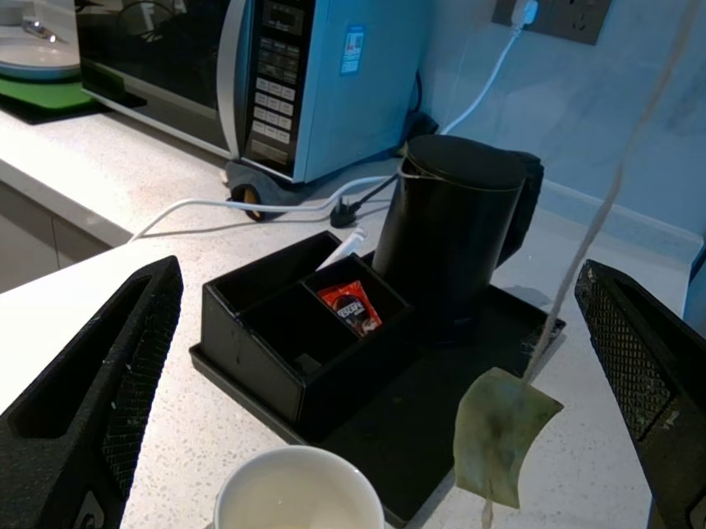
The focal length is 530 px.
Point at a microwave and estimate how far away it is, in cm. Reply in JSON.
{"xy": [272, 79], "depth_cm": 66.3}
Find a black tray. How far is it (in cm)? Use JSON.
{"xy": [392, 440], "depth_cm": 43.3}
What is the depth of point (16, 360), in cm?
46.0
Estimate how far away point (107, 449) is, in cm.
8.4
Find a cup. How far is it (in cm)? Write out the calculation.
Position in the image: (297, 518)
Endpoints: (214, 512), (382, 512)
Size in pixels = 382 − 214 = 168 px
Physical size ≈ 8.8 cm
Distance from the camera = focal length × physical size / size in pixels = 530 × 8.8 / 168 = 27.8 cm
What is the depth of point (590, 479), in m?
0.449
